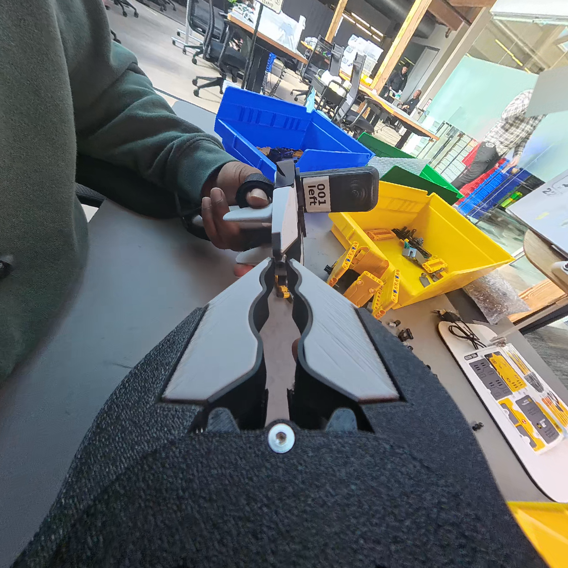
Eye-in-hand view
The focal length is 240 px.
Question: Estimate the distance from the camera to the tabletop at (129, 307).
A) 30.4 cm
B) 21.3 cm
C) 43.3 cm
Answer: B

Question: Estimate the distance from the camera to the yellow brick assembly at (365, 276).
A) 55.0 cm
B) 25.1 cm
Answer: B

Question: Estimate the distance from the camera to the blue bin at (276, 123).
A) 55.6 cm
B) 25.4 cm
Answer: A

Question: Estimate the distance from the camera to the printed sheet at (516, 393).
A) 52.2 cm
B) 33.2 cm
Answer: B

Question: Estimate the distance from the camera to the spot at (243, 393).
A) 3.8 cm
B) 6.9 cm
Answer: B

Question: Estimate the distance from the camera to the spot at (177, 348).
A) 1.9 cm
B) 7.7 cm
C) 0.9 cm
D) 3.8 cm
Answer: B

